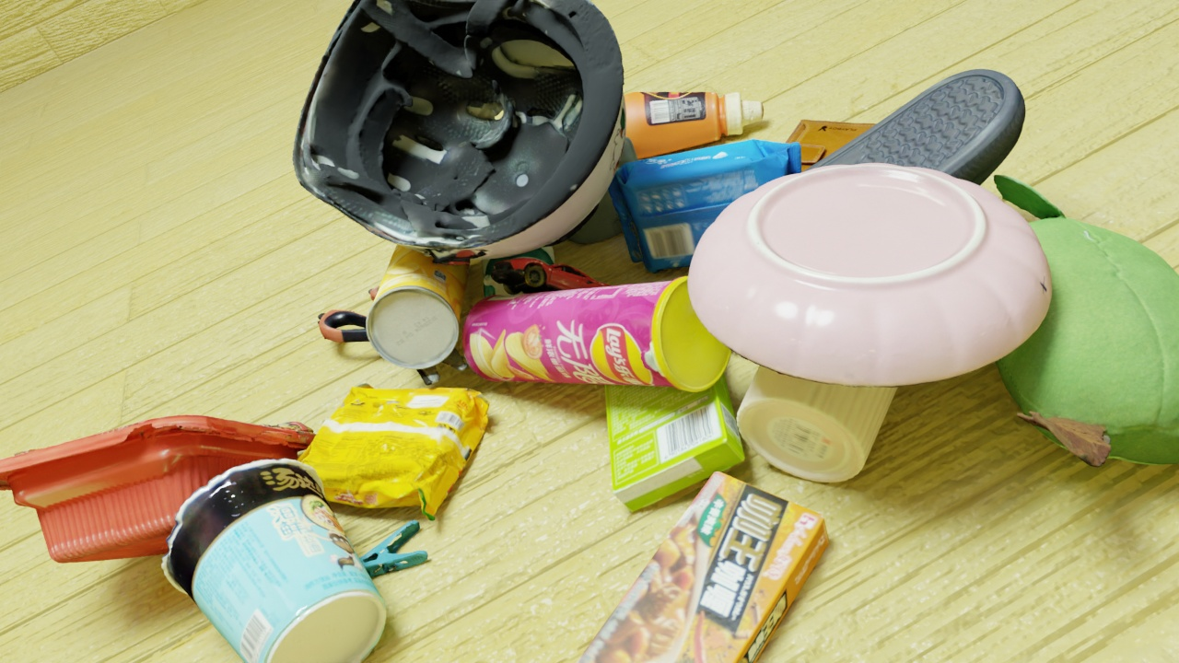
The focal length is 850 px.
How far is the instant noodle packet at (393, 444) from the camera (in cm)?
63.0
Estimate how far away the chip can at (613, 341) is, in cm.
59.2
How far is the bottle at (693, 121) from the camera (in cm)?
84.8
